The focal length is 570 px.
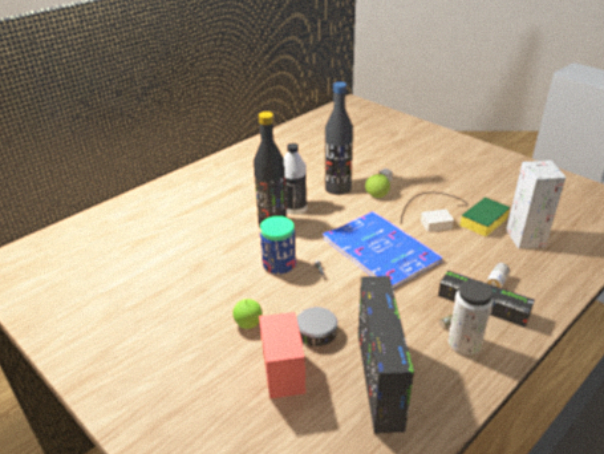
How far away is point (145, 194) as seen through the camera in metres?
1.602

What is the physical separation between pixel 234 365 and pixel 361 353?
0.245 metres

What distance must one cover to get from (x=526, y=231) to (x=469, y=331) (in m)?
0.397

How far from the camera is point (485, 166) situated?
1.687m

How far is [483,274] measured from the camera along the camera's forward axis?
1292 mm

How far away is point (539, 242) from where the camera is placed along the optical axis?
4.455 feet

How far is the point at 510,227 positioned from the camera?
1403 mm

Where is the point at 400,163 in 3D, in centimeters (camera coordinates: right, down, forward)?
(29.3, -18.7, 171.1)

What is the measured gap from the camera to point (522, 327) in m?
1.155

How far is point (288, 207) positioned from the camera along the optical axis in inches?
58.86

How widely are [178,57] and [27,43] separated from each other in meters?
0.397

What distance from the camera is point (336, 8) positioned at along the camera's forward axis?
6.266 ft

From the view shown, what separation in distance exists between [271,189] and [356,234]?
0.235 m

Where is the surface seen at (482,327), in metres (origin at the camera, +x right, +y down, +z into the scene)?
(0.334, 0.186, 1.053)

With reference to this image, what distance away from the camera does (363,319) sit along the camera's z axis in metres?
1.046

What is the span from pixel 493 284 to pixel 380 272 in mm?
244

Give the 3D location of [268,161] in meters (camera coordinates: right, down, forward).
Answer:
(-0.076, -0.151, 1.328)

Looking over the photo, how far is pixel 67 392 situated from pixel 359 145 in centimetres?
112.7
